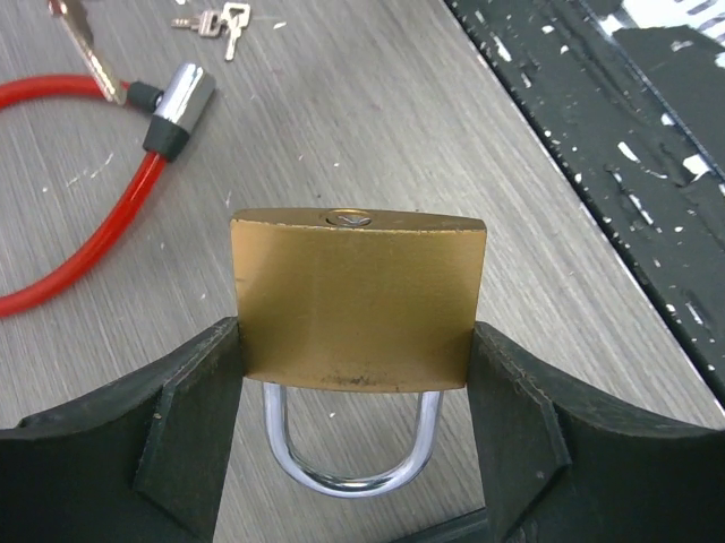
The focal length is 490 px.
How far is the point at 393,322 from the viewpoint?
13.1 centimetres

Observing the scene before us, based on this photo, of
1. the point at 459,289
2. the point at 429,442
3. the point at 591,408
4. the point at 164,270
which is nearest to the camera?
the point at 591,408

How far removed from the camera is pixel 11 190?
337 mm

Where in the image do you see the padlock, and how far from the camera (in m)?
[357,300], 0.128 m

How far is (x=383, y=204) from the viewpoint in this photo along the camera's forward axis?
283 millimetres

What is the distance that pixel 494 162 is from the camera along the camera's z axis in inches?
10.89

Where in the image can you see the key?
[85, 45]

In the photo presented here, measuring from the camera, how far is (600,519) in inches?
2.60

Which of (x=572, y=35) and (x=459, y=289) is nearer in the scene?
(x=459, y=289)

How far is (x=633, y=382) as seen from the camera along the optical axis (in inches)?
9.40

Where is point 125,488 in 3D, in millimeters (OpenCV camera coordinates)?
(-36, 33, 74)

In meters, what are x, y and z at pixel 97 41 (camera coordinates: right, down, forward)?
(-0.191, -0.167, 0.351)

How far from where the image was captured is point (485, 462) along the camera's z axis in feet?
0.409

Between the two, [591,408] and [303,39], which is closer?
[591,408]

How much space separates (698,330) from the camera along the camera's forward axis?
0.782 feet

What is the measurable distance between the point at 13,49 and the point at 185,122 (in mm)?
183

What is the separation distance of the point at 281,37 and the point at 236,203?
0.116m

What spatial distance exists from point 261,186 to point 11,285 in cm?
18.1

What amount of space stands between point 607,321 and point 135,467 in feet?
0.767
